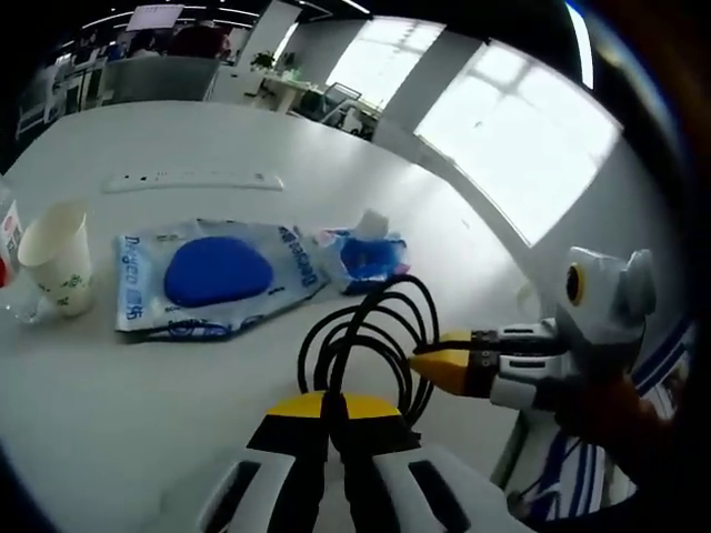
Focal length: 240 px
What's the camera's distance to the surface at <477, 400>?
The camera is 277 millimeters from the surface at <477, 400>.

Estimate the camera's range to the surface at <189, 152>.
Roughly 314 millimeters.

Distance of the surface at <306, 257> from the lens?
The camera is 260 millimeters from the surface at <306, 257>.

